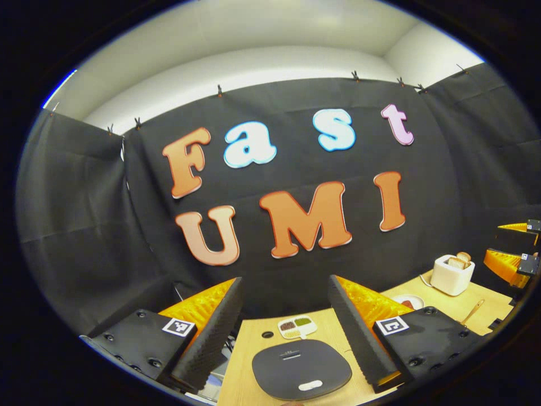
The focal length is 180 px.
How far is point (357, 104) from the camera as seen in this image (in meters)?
0.679

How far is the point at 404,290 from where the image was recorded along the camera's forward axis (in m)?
0.643

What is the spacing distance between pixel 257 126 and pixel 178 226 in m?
0.702

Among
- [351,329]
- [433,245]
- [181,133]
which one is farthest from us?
[181,133]

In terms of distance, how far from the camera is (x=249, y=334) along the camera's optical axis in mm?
651

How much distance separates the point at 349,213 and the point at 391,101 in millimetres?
720

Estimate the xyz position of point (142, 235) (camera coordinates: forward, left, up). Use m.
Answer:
(0.840, 0.745, -0.211)

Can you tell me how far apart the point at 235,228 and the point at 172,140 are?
65.4cm

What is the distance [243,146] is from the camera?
0.782 meters

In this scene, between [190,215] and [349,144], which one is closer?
[349,144]

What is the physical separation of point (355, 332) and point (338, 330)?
75.2cm

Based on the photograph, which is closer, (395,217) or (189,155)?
(395,217)

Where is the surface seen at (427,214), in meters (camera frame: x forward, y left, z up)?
(0.617, -0.745, -0.060)

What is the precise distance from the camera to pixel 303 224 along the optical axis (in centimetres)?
75.1

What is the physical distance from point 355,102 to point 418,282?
112.9 centimetres

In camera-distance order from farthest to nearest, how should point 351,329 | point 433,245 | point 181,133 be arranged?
point 181,133 > point 433,245 > point 351,329

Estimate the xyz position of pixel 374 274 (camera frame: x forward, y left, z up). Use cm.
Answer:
(69.2, -49.0, -39.1)

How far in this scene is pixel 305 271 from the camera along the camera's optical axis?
0.769 metres

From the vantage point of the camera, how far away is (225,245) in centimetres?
82.8

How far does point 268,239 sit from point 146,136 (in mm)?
1028

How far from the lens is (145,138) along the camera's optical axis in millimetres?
868

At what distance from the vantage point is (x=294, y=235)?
770 millimetres

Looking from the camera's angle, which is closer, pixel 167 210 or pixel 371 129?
pixel 371 129
